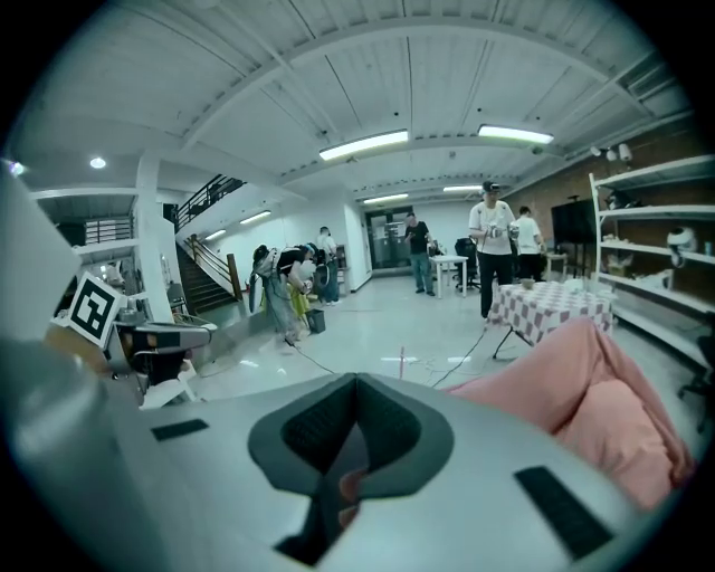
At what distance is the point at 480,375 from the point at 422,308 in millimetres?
1691

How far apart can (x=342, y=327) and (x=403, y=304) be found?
1297 millimetres

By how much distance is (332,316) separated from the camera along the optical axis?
2.913 metres

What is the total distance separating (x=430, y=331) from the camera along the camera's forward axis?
6.419 ft

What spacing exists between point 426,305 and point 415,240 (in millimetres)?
1405

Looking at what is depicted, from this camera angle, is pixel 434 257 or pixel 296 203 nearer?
pixel 434 257

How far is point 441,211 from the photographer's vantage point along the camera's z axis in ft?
14.959

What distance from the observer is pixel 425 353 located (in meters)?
1.550

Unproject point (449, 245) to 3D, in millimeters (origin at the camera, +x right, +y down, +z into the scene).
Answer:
(2799, -1350, 4717)

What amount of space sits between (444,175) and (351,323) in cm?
446.4

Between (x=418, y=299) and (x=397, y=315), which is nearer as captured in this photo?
(x=397, y=315)

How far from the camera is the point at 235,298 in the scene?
394.5cm

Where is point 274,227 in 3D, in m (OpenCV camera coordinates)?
(-2.353, -1.737, 4.292)

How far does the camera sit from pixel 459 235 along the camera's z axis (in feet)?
14.925

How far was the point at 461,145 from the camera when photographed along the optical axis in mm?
2050

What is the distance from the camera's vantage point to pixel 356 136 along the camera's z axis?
210.7 centimetres
